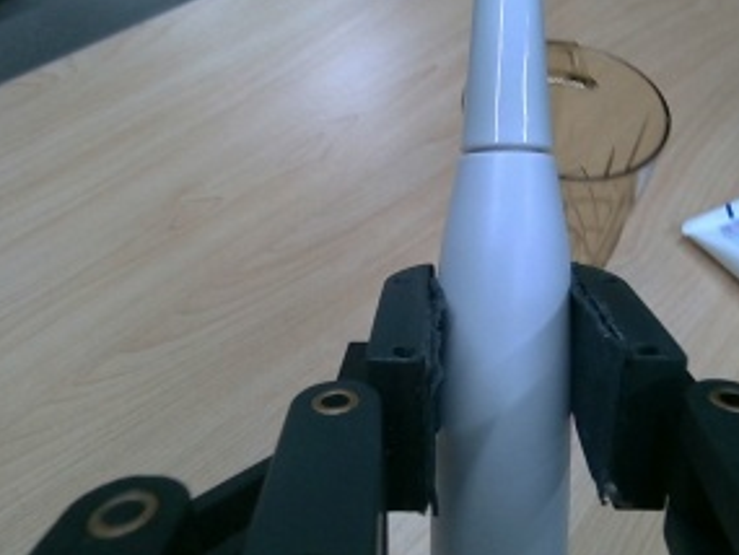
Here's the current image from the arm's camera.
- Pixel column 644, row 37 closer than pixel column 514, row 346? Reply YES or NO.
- NO
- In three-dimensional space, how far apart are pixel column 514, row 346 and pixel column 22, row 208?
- About 33.2 centimetres
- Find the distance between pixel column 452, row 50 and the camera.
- About 38.8 centimetres
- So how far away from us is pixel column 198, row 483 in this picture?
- About 24.0 centimetres
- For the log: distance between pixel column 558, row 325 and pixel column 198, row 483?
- About 19.5 centimetres
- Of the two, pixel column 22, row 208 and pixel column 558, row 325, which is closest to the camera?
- Pixel column 558, row 325
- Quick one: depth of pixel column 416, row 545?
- About 21.7 centimetres
